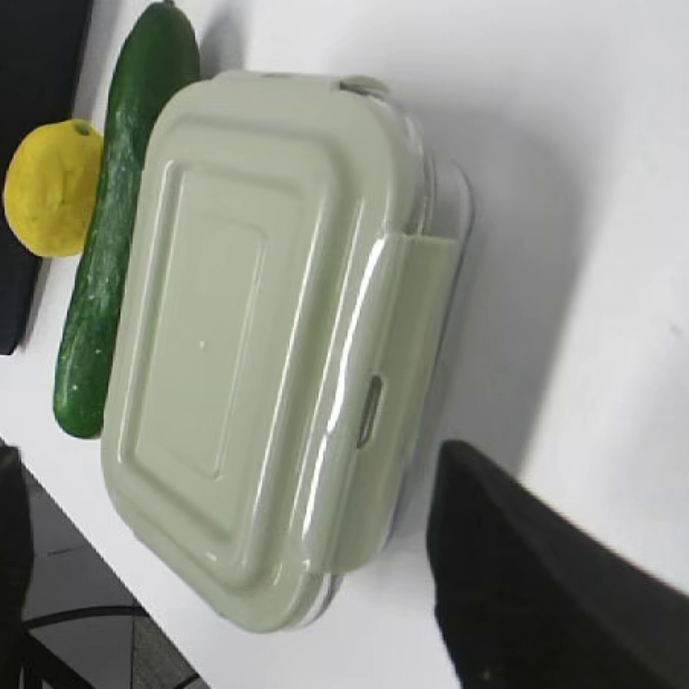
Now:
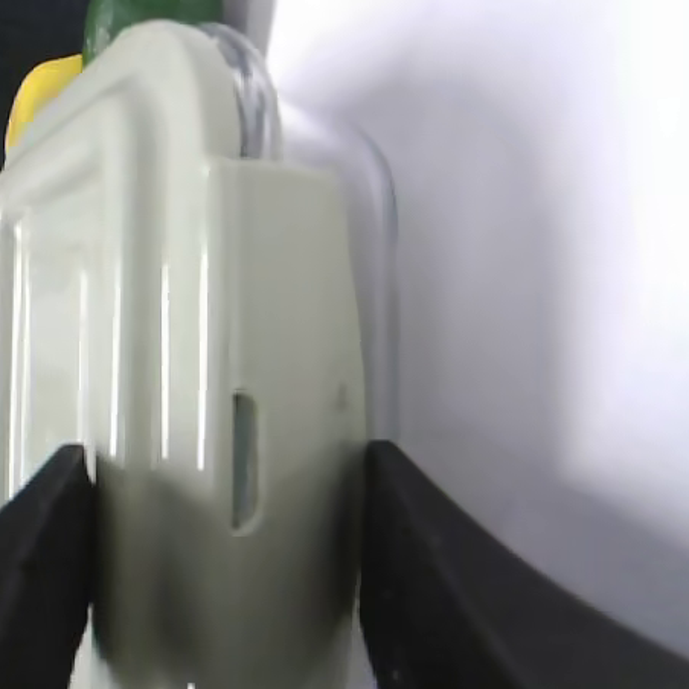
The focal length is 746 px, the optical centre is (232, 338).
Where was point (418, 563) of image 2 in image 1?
on the gripper
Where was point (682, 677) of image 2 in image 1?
on the gripper
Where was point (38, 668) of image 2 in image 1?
on the gripper
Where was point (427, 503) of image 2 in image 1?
on the gripper
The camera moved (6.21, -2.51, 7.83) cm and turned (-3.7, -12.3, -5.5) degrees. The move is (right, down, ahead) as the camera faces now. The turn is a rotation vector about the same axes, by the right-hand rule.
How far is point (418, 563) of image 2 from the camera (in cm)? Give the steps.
Match in image 1: it moves with the camera, so can't triangulate
Estimated depth ≈ 9.2 cm
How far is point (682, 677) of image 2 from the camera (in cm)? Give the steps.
Match in image 1: it moves with the camera, so can't triangulate
Estimated depth ≈ 6.2 cm
